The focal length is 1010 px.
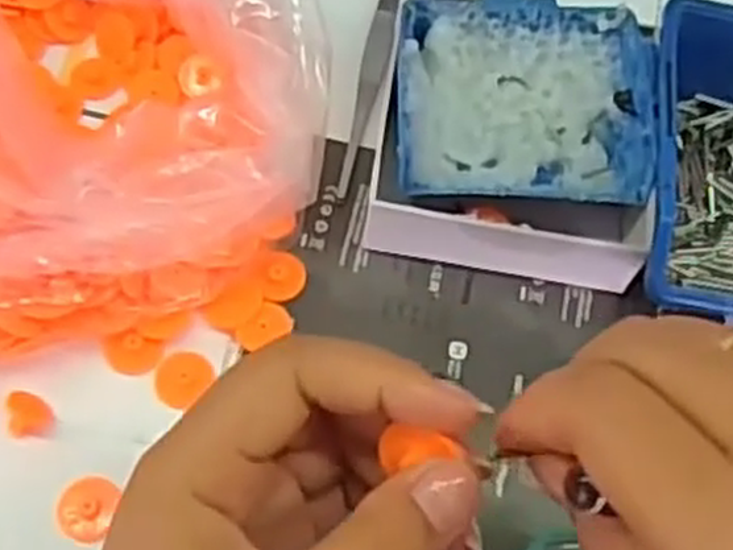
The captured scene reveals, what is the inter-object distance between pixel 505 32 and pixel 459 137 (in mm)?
47

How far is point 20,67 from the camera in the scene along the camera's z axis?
0.407 m

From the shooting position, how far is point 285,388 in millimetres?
229

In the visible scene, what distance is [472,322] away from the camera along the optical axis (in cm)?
40.3

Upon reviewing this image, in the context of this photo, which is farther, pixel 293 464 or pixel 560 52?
pixel 560 52

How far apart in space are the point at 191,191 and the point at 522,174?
14.2cm

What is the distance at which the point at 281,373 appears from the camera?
22.9 cm

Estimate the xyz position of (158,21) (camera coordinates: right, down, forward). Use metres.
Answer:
(-0.091, -0.110, 0.432)

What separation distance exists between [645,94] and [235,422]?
0.242 metres

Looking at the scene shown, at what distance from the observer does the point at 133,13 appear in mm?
430

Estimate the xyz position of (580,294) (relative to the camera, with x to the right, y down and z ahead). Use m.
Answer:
(0.086, 0.008, 0.410)

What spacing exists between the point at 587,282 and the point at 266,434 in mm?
215

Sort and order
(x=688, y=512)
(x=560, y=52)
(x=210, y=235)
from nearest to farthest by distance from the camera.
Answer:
(x=688, y=512) → (x=210, y=235) → (x=560, y=52)

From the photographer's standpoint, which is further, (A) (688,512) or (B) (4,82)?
(B) (4,82)

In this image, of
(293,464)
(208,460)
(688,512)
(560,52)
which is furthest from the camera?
(560,52)

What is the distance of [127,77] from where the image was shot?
429 mm

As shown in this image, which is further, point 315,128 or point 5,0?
point 5,0

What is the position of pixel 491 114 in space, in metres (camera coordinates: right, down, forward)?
(0.052, -0.068, 0.422)

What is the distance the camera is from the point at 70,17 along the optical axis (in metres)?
0.433

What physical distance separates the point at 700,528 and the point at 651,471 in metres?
0.015

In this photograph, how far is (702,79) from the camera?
1.487 feet

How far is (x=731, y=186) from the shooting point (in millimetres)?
426

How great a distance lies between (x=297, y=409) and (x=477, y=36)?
228 mm
